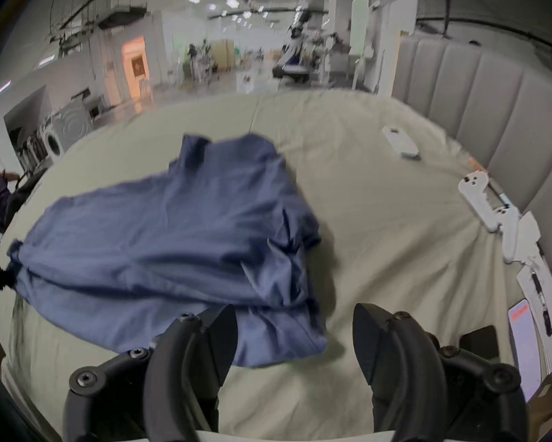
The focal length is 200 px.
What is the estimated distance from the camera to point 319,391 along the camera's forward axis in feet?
0.362

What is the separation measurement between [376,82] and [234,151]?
351.7 centimetres

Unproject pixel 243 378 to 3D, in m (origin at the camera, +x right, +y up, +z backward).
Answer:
(-0.029, -0.124, -0.121)

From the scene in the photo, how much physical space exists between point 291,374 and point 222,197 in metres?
0.202

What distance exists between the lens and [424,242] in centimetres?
18.6

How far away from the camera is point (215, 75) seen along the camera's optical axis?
3.653 m

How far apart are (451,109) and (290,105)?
1.686 feet

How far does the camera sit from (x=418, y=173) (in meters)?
0.268

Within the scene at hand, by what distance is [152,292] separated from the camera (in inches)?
6.41

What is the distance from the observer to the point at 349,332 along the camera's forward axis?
139 mm

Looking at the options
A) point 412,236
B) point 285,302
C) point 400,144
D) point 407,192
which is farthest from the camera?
point 400,144

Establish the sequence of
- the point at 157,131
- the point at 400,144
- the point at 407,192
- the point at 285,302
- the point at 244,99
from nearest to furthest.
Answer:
the point at 285,302 → the point at 407,192 → the point at 400,144 → the point at 157,131 → the point at 244,99

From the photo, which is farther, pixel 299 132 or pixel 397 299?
pixel 299 132

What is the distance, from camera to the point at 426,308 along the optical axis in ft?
0.457

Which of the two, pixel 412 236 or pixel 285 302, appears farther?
pixel 412 236

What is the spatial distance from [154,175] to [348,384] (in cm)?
37.6

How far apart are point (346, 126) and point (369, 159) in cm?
12.7

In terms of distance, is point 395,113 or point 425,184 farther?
point 395,113

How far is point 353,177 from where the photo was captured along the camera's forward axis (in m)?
0.261

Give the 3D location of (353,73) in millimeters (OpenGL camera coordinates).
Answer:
(1659, 3375, -3362)

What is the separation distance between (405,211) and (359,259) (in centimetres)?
10.6

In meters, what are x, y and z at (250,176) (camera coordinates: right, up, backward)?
(-0.033, 0.057, -0.250)

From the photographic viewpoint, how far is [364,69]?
281.9 cm
